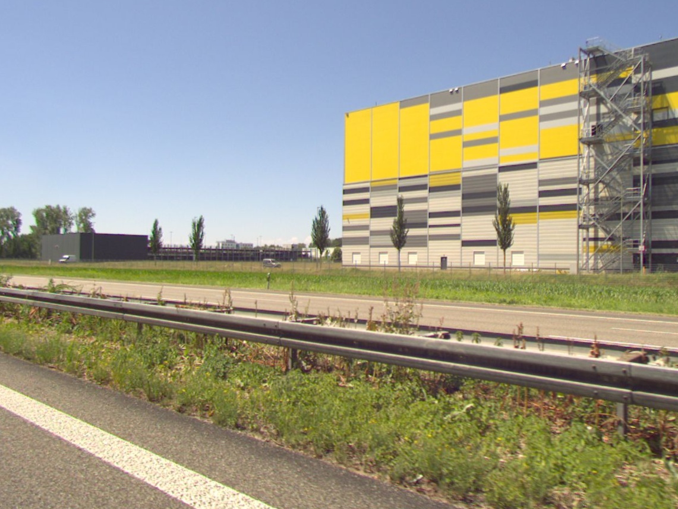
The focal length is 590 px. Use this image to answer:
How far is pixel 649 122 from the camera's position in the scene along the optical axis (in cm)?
7057

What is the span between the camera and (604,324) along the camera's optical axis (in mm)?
15877

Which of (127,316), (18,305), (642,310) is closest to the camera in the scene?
(127,316)

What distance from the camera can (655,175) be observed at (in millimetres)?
70540

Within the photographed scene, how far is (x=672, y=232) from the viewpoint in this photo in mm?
69018

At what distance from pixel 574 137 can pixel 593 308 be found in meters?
60.5

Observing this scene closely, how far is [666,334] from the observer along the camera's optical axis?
13332 millimetres

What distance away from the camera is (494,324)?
14.6 m

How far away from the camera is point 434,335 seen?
1179cm

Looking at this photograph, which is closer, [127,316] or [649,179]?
[127,316]

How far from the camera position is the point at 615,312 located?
21.1 metres

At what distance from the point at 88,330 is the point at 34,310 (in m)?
4.24

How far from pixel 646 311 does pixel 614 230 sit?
52464 millimetres

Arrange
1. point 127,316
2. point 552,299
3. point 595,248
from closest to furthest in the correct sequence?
point 127,316 < point 552,299 < point 595,248

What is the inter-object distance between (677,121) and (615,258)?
690 inches

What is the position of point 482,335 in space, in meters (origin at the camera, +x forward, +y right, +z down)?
(11.93, 2.94, 1.59)

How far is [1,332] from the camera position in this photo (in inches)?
412

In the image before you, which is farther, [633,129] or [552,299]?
[633,129]

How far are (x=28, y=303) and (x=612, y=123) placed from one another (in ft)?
251

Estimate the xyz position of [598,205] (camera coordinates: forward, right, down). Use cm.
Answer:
(7483, 3374, -619)

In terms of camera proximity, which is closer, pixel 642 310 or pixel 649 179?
pixel 642 310

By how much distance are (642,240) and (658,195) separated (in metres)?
5.70

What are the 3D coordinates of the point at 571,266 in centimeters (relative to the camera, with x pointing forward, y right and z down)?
(6687, 2688, 126)
